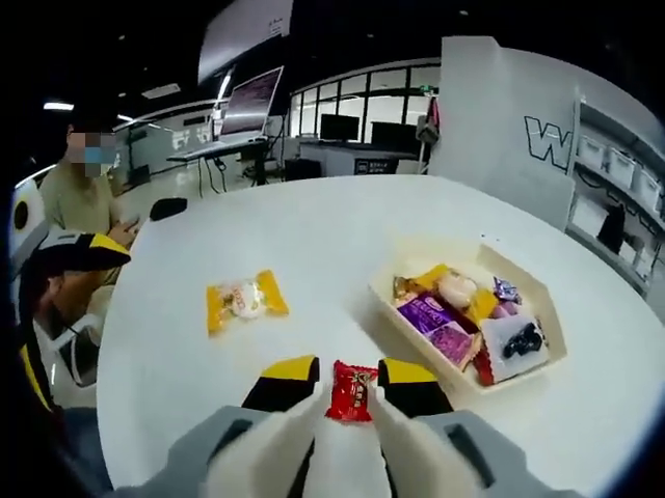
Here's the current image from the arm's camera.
Prompt: Give the depth of the cream tray at column 396, row 311 relative to the camera. Measure in millimeters. No need to be exact. Leave out the unit.
Response: 148

Prompt: Give the depth of the yellow snack packet at column 245, row 300 relative to the camera. Measure in millimeters. No need to be exact. Leave out the unit.
Response: 168

Prompt: Give the depth of the white round table at column 312, row 239 relative to the camera. Measure in millimeters. No need to be exact. Leave out the unit.
Response: 304

Prompt: Give the depth of the surface at column 319, row 298 relative to the camera. Measure in millimeters. No need to be exact. Leave out the unit.
Response: 205

Prompt: Give the depth of the surface at column 482, row 150 relative to the camera. Measure in millimeters. No need to be exact. Leave out the unit.
Response: 1843

Prompt: Give the depth of the small red snack packet at column 352, row 391 relative to the camera. Measure in millimeters. No need to be exact. Leave out the unit.
Response: 125

Prompt: camera to the surface at column 212, row 256 distance pls
Measure in millimeters. No need to be exact. Leave out the unit.
Response: 247

Prompt: Range to the surface at column 213, row 197, in millimeters? No need to be exact. Leave out the unit.
Response: 455

